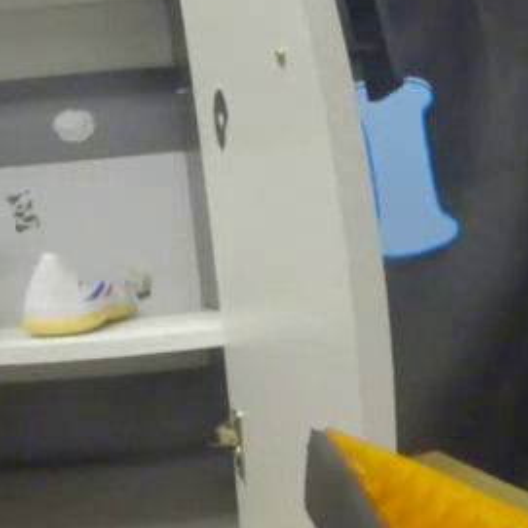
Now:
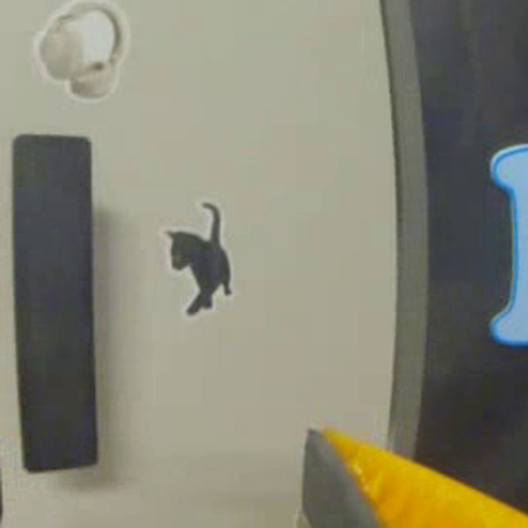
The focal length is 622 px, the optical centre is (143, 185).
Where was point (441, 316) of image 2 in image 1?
hidden
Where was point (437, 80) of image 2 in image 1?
hidden
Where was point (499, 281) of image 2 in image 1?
hidden
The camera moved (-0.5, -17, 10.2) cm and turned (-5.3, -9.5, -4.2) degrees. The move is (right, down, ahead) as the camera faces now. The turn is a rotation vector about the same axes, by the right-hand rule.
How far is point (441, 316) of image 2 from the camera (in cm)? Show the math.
Same point in image 1: hidden, so can't triangulate
Depth by eye ≈ 76.6 cm
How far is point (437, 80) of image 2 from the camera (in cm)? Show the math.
Same point in image 1: hidden, so can't triangulate
Depth by eye ≈ 77.5 cm
